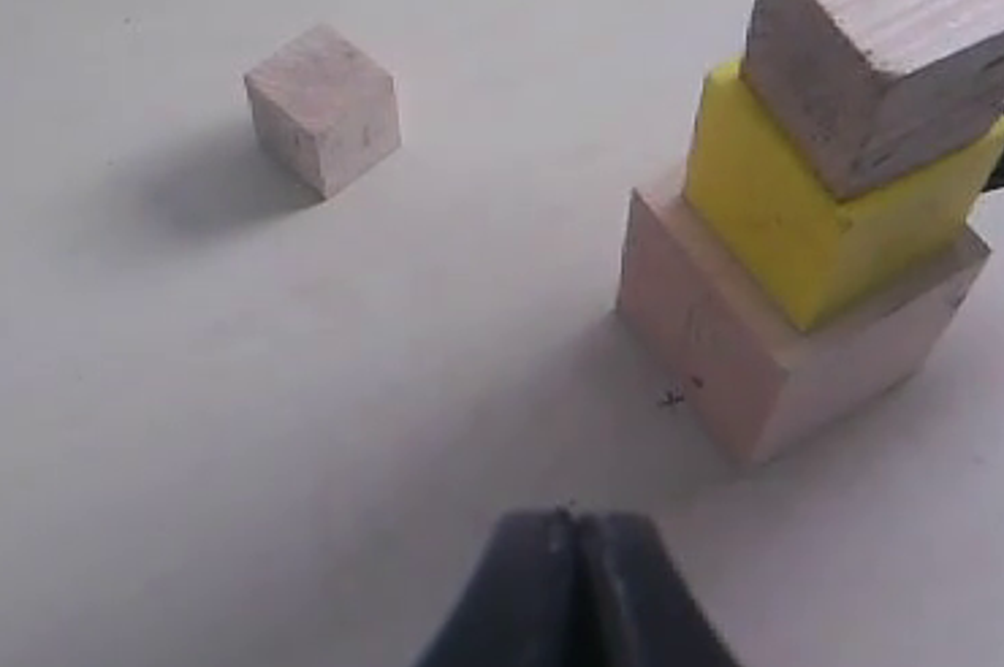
Query: Asked to hand over the right-hand one of the two as seen in the picture, which would you give, the yellow cube at [815, 250] or the grainy wood cube at [321, 98]?
a: the grainy wood cube b: the yellow cube
Result: b
Query: Turning the picture a quarter turn counterclockwise, is the yellow cube at [815, 250] then below or above the grainy wood cube at [321, 98]?
a: below b: above
Result: b
Query: Rotating the picture 90 degrees counterclockwise, which would sit farther left, the yellow cube at [815, 250] or the grainy wood cube at [321, 98]?
a: the grainy wood cube b: the yellow cube
Result: a
